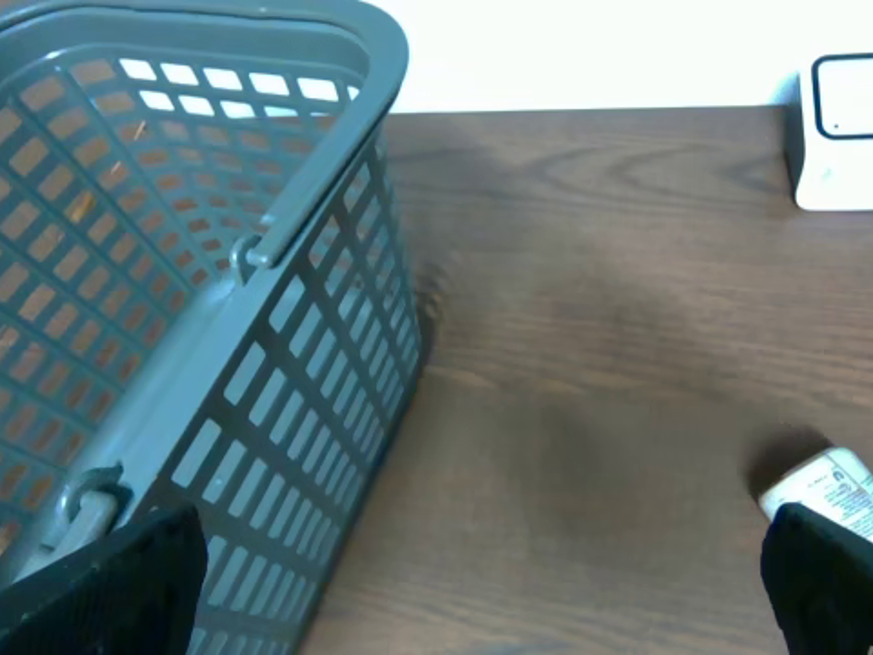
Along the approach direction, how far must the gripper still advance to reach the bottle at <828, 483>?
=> 7.9 in.
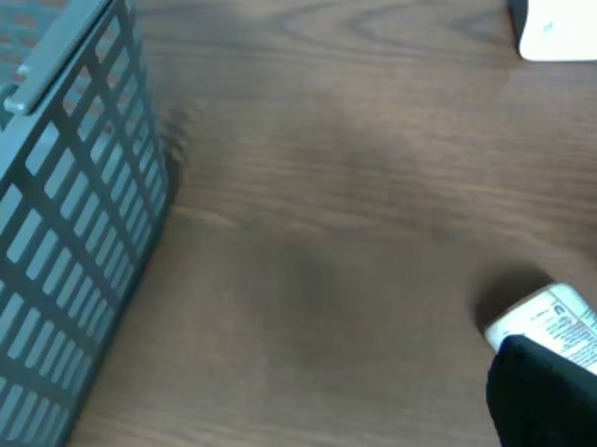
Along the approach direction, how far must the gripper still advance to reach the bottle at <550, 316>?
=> 7.9 in.
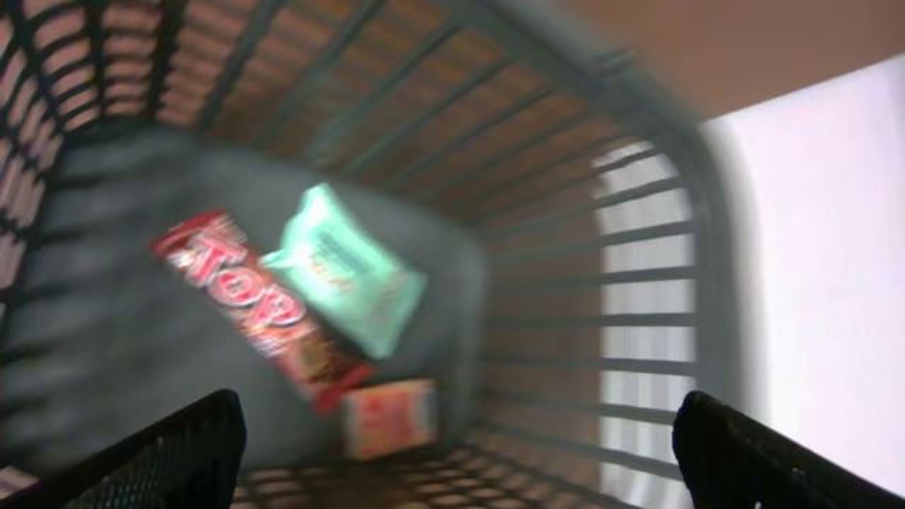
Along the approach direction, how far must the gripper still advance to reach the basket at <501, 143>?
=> 10.0 in.
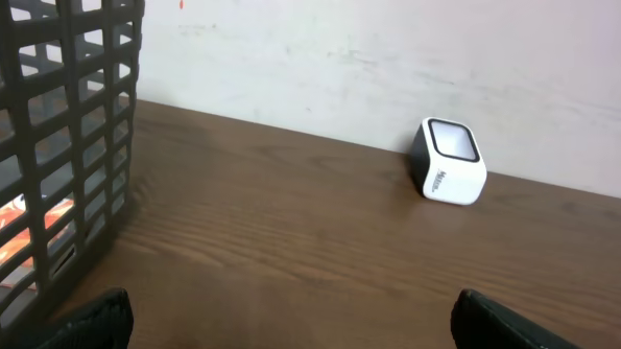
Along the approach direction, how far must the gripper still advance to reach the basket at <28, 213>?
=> 3.3 in.
